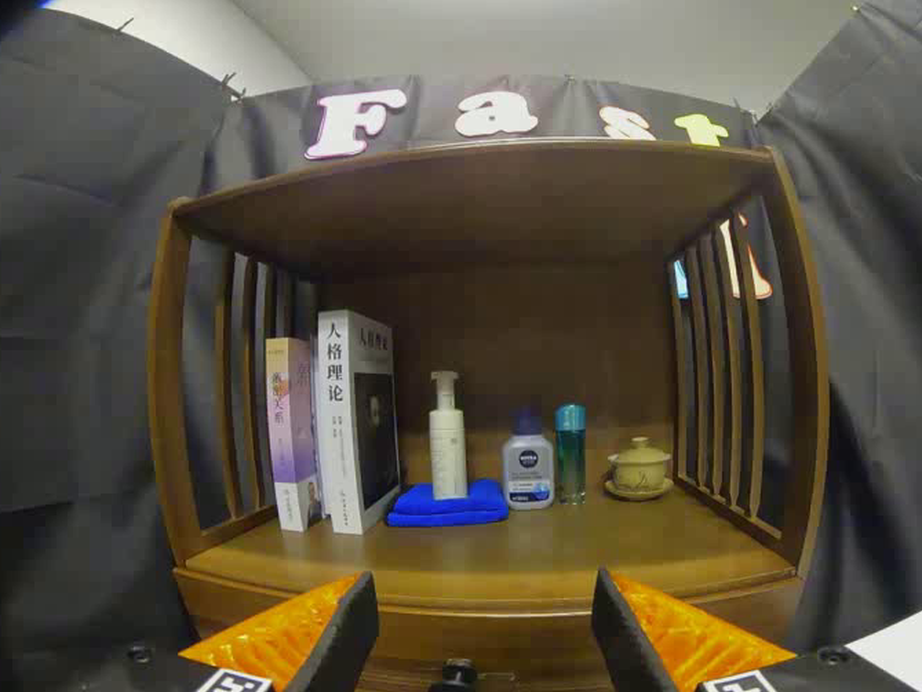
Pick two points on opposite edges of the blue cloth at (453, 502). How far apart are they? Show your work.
Actual size ≈ 12.4 cm
Opposite edges: (392, 508), (503, 499)
Size in pixels = √((503 - 392)² + (508 - 499)²) = 111 px
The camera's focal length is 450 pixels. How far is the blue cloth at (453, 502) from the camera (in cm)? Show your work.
Depth = focal length × actual size / size in pixels = 450 × 12.4 / 111 = 50.3 cm
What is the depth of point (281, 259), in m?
0.512
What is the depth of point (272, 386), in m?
0.439
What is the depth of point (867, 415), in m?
0.791
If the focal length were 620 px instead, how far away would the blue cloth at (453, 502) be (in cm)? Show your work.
Depth = focal length × actual size / size in pixels = 620 × 12.4 / 111 = 69.3 cm
